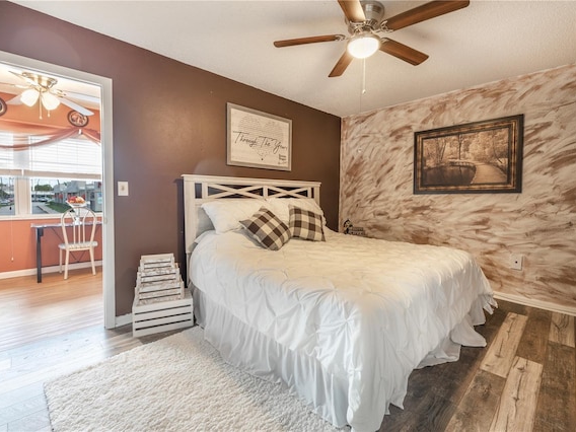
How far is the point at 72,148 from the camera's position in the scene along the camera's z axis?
4.38 meters

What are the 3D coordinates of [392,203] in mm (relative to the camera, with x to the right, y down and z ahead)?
(1511, -181, 3755)

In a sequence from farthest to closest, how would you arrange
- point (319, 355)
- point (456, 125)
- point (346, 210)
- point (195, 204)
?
point (346, 210) > point (456, 125) > point (195, 204) > point (319, 355)

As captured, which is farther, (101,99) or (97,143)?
(97,143)

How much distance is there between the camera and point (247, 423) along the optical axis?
1.33m

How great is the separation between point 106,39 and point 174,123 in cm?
79

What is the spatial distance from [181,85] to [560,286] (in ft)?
14.1

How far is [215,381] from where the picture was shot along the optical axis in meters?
1.64

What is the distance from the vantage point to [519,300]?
2.81 metres

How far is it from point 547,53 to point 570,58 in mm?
307

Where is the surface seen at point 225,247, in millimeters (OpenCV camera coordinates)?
(-504, 261, 2194)

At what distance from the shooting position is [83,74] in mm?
2170

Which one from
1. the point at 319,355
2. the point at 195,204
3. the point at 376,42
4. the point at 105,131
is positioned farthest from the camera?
the point at 195,204

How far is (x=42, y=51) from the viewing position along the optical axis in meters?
2.02

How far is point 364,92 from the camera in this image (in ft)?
10.6

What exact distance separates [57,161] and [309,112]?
3.94 m

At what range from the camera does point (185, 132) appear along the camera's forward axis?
8.94 feet

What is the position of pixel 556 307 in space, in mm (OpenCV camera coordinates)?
(2729, 933, 2595)

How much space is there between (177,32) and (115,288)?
2215 millimetres

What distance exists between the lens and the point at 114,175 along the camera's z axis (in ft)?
7.63

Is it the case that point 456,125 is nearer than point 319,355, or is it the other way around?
point 319,355

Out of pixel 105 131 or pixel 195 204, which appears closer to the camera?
pixel 105 131

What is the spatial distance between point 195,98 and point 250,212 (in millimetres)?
1302
